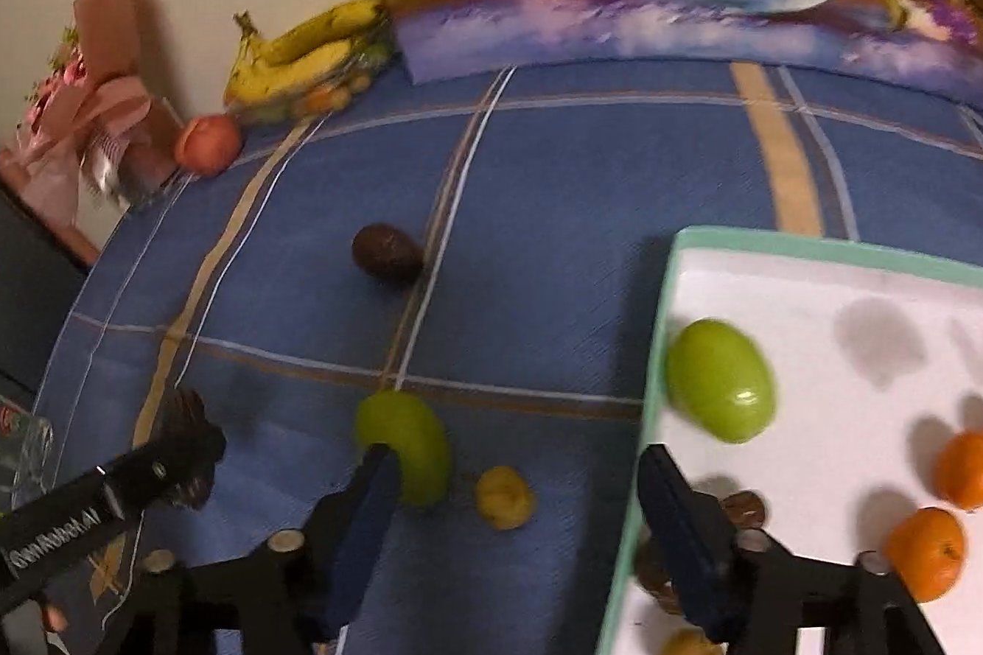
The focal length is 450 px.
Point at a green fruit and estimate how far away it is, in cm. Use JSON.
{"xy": [720, 391], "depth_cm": 14.7}
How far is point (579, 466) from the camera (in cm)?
18.0
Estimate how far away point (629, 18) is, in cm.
28.8
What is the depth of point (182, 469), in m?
0.137
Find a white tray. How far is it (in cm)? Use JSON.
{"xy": [878, 264], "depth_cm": 16.2}
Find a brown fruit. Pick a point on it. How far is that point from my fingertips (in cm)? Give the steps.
Where the fingertips would meet: pixel (518, 459), depth ~ 12.9 cm
Brown fruit: pixel (386, 255), depth ~ 23.7 cm
Ahead = object depth - fingertip depth = 23.7 - 12.9 = 10.8 cm
Right of the fingertips ~ -7.1 cm
Down from the fingertips ~ -8.0 cm
Distance = sqrt(ahead**2 + right**2 + down**2) = sqrt(10.8**2 + (-7.1)**2 + (-8.0)**2) = 15.2 cm
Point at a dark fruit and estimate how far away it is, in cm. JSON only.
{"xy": [742, 509], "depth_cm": 13.7}
